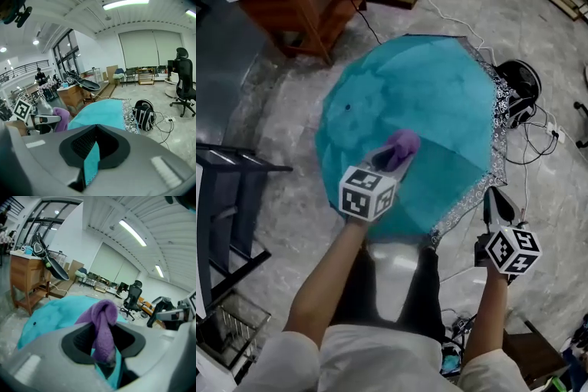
Q1. Checking: how far is the umbrella at (54, 315) from my camera right now? Roughly is fine. Don't use digits.
A1. Twenty-four centimetres

Q2. The surface at (71, 260) vs the cloth at (103, 326): is the first one farther from the camera?
A2. Yep

Q3. How far from the camera would you say the surface at (107, 307) is? Roughly is fine. Don't use digits.
A3. Nine centimetres

Q4. Camera-to-surface at (136, 320) range? Roughly is fine. Don't use digits.
A4. One hundred seventy-nine centimetres

Q5. How far does the surface at (84, 294) lie from the point of view of this shot? Roughly is fine. Don't use digits.
A5. Two hundred two centimetres

Q6. Looking at this photo, what's the depth of the surface at (122, 249)? Roughly is fine. Don't use digits.
A6. Two hundred sixty-nine centimetres

Q7. If I'm looking through this camera, how far away is the surface at (113, 281)? Roughly is fine. Don't use digits.
A7. Three hundred sixty-eight centimetres

Q8. Guess how far the surface at (147, 314) is from the lens. Roughly is fine. Don't use digits.
A8. Two hundred eighty-one centimetres

